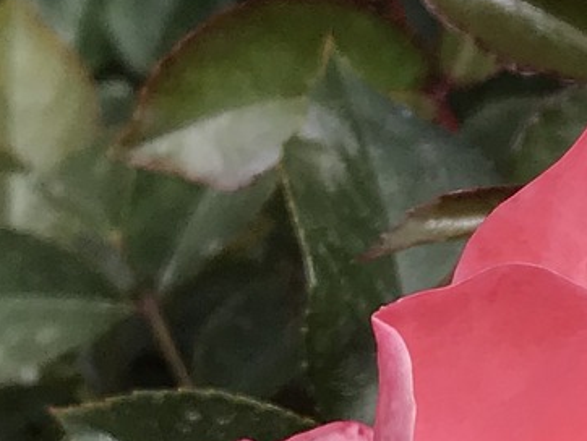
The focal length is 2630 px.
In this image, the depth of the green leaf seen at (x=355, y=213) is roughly 184 mm.
